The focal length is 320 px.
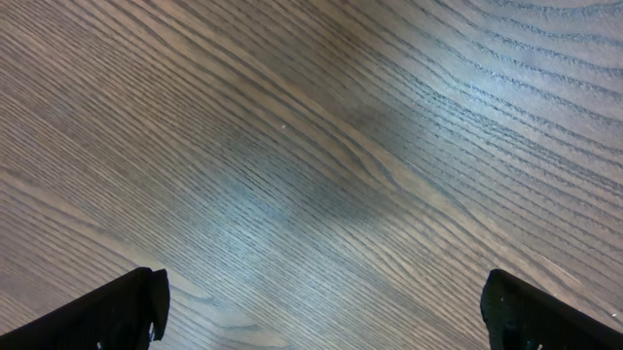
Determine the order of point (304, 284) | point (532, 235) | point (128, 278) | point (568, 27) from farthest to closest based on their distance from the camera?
point (304, 284) > point (532, 235) > point (568, 27) > point (128, 278)

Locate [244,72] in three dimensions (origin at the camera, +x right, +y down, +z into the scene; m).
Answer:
(-0.039, -0.059, 0.180)

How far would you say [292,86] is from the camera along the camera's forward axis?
0.179 meters

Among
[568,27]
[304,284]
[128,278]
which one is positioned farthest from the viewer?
[304,284]

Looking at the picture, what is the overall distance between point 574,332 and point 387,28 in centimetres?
14.8

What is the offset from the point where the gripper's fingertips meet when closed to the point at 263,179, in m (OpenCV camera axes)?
(-0.030, -0.031, 0.104)

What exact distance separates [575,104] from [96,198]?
0.983 ft

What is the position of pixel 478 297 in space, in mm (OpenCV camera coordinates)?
(108, 80, 205)

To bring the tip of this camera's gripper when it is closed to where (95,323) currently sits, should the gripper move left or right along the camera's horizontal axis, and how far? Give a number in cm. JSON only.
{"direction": "left", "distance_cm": 4.6}

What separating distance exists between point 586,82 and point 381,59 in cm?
10.3

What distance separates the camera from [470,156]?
0.178 meters

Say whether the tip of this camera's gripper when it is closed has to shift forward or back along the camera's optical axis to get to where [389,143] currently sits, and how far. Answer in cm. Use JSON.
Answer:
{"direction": "forward", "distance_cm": 8.6}

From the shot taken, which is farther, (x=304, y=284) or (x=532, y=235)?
(x=304, y=284)

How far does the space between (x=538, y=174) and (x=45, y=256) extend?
35.0 cm

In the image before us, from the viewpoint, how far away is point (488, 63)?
6.36 inches

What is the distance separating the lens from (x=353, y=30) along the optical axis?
165 millimetres

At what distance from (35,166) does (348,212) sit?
220mm

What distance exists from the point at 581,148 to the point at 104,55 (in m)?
0.276

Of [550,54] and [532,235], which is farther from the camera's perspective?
[532,235]

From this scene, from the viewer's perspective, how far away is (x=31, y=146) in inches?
8.47

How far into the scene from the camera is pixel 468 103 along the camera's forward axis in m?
0.169

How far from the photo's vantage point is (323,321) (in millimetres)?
228

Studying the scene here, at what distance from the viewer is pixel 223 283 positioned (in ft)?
0.752

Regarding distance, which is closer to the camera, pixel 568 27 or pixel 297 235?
pixel 568 27

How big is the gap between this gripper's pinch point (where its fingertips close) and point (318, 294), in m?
0.135

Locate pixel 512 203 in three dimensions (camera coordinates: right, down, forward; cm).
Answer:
(11.6, 1.6, 18.3)

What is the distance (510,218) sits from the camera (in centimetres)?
18.6
